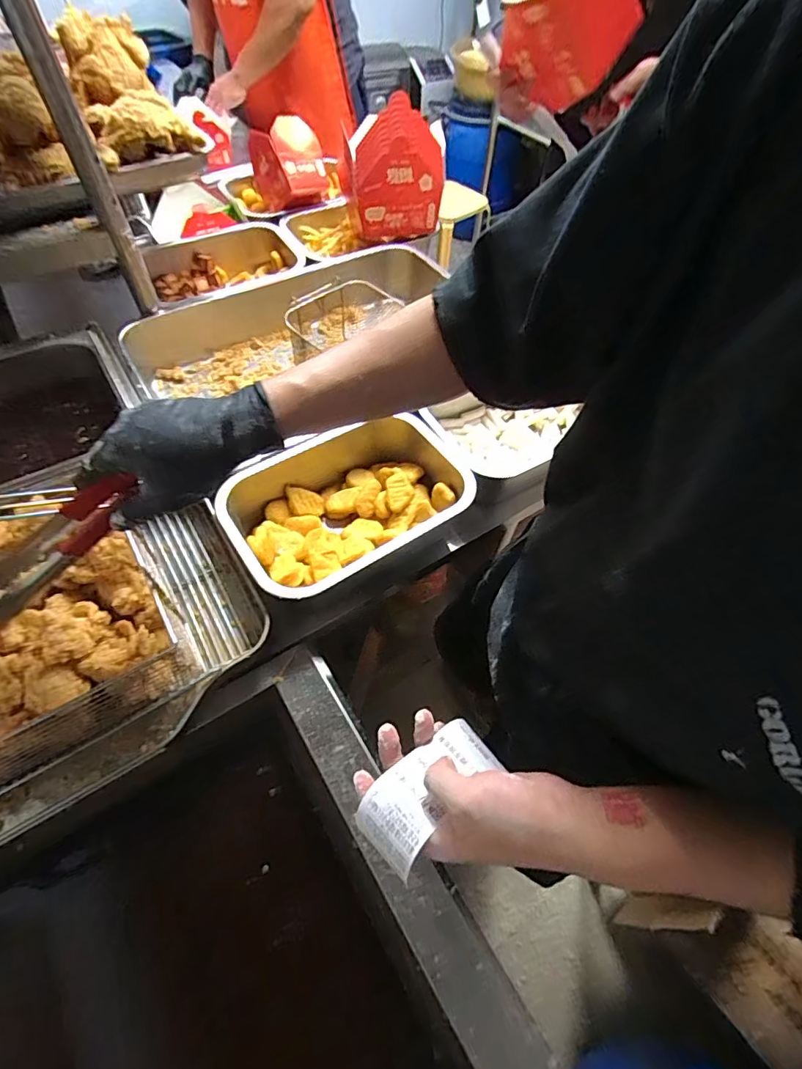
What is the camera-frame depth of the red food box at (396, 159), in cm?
90.5
